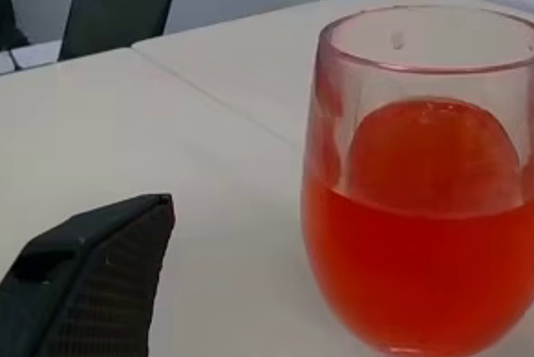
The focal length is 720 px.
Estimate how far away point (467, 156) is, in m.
0.169
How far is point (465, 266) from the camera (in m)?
0.175
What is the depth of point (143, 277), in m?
0.092
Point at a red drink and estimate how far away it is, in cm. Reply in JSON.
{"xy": [432, 242], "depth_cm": 17.3}
